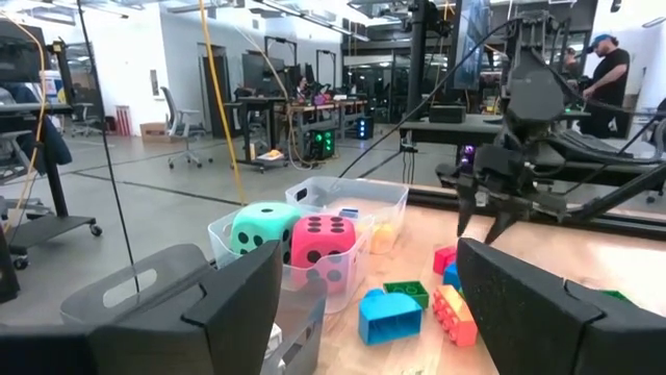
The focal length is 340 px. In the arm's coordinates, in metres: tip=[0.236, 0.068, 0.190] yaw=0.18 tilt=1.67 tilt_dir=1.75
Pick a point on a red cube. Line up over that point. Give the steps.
Red cube: pixel (325, 242)
Where the gripper would land: below the picture
Gap right in the picture ≈ -0.023 m
Gap up in the picture ≈ 0.270 m
Picture right, in the arm's axes = (cos(yaw), sin(yaw)) = (cos(0.18), sin(0.18)) = (0.984, 0.179)
Picture up, in the arm's axes = (-sin(yaw), cos(yaw)) = (-0.179, 0.984)
Move = gap right × picture right + gap up × picture up = -0.023 × (0.984, 0.179) + 0.270 × (-0.179, 0.984) = (-0.071, 0.262) m
Goal = tip + move = (0.236, 0.068) + (-0.071, 0.262) = (0.165, 0.330) m
Distance to move = √((-0.071)² + 0.262²) = 0.271 m
Lined up before the move (within 0.02 m)? 0.271 ≥ 0.02, so no
